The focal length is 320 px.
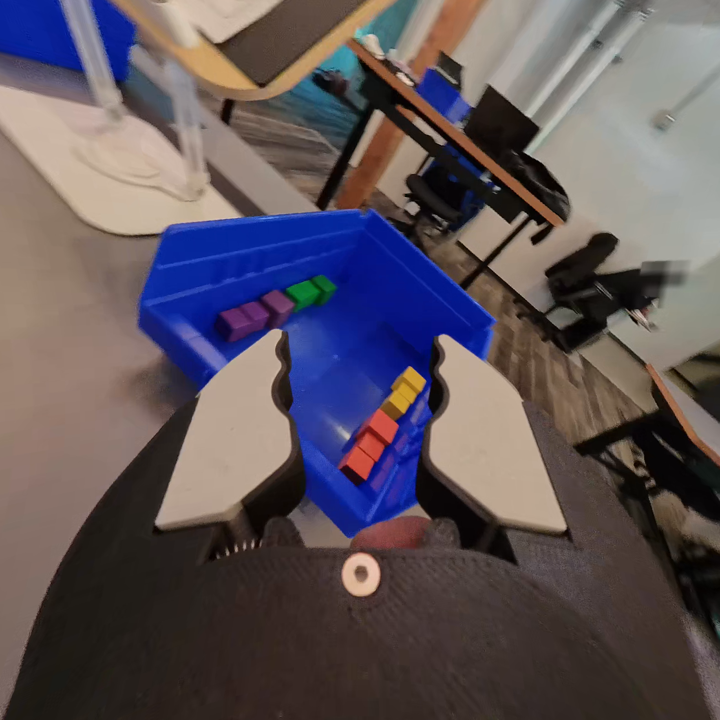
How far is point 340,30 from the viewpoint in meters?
0.224

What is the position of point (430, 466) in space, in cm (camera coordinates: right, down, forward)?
(1.6, 2.4, 7.3)

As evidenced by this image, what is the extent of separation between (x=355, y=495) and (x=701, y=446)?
6.432 feet

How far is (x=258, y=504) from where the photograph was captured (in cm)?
6.7

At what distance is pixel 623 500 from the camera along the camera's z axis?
215.7cm

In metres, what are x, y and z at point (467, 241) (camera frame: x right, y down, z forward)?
(1.443, -1.597, 4.228)

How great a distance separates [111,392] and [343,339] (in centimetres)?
22.2

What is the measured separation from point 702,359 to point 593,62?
4296mm

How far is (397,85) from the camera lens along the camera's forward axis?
50.90 inches

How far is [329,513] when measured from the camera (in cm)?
20.6

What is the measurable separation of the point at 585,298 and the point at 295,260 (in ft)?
13.290

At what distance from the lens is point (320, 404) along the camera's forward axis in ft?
0.966

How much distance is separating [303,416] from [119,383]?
0.437 ft

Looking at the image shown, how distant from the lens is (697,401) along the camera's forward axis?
2.011 metres

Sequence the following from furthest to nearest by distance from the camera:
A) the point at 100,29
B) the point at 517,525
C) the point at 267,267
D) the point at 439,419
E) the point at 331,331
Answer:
the point at 100,29, the point at 331,331, the point at 267,267, the point at 439,419, the point at 517,525

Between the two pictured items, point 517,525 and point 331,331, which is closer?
point 517,525

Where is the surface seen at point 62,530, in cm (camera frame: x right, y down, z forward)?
(-14.8, 8.5, 15.9)

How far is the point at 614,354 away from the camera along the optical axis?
13.957 feet

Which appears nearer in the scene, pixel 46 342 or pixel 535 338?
pixel 46 342

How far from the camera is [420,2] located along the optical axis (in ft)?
9.637

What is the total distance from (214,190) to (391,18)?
467.4 cm

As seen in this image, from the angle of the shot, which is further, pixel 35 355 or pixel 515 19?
pixel 515 19

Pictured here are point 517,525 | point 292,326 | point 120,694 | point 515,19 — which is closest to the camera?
point 120,694
